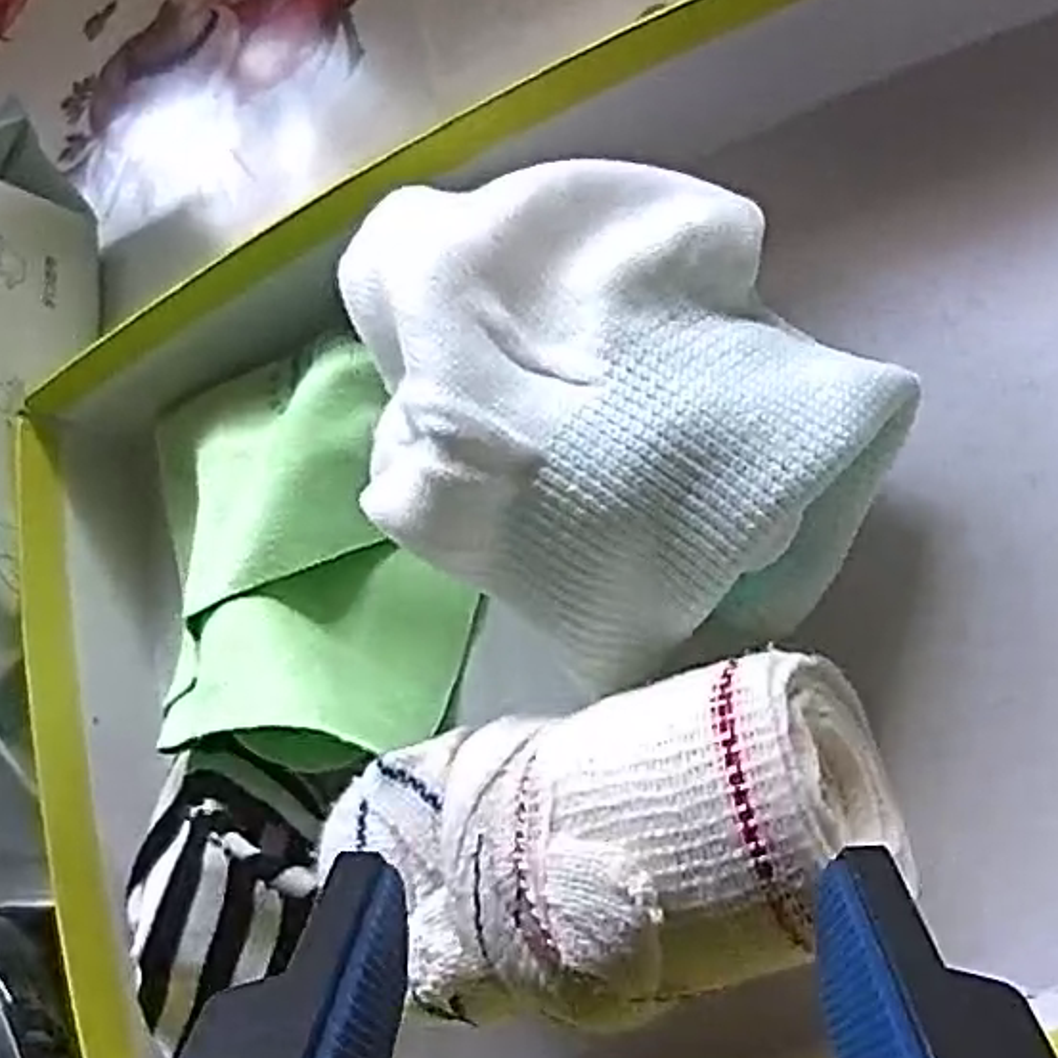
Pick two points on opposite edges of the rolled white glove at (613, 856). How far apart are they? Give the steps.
Actual size ≈ 4.1 cm
Opposite edges: (575, 711), (655, 1017)
Apparent size = √((655 − 575)² + (1017 − 711)²) = 316 px
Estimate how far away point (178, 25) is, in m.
0.28
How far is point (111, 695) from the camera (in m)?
0.22
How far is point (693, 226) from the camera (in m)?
0.16
